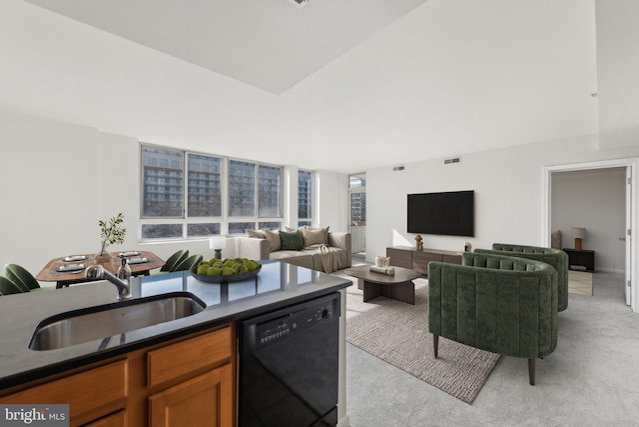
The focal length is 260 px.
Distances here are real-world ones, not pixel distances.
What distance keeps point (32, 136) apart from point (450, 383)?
545 cm

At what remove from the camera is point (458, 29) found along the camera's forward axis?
174 cm

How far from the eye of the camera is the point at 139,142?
4551mm

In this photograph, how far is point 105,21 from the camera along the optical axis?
1.24 metres

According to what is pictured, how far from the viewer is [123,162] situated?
13.8ft

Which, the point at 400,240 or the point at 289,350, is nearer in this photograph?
the point at 289,350

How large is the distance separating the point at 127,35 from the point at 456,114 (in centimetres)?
323

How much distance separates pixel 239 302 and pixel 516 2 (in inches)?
87.4

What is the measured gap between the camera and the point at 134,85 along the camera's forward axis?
251cm

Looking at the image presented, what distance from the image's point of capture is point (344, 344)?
5.05 ft

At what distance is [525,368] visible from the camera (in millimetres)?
2137

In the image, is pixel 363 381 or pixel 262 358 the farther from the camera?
pixel 363 381

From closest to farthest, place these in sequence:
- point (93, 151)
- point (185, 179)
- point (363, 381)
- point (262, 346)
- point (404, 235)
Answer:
point (262, 346), point (363, 381), point (93, 151), point (185, 179), point (404, 235)

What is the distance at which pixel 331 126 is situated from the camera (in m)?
3.63

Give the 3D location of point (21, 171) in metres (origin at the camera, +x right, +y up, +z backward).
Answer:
(-3.84, 0.54, -3.38)

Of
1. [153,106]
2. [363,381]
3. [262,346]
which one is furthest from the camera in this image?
[153,106]

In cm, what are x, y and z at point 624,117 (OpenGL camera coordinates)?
(296, 93, -255)

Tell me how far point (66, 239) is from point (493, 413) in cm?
513

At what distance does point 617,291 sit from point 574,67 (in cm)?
413

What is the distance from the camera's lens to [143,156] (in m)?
4.65

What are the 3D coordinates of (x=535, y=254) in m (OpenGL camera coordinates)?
(2.43, -0.46, -2.96)

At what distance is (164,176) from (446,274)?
4.93 meters

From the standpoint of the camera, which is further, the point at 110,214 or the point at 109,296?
the point at 110,214
